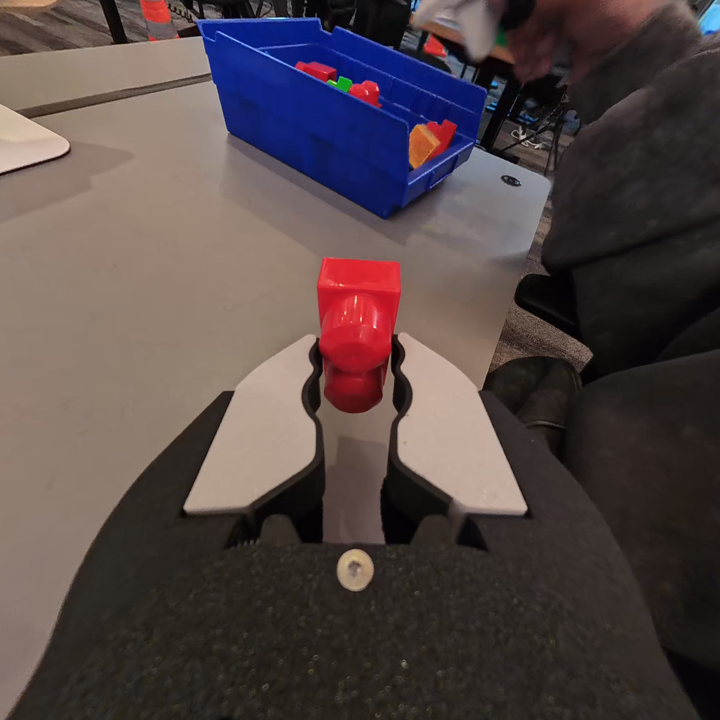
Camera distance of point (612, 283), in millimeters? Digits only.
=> 277
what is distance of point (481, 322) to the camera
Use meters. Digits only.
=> 0.295
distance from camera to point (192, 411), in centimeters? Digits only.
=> 19.8
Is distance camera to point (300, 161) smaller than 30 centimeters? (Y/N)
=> N
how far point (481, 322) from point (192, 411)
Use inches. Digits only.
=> 10.1
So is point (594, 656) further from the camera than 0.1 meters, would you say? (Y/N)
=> N
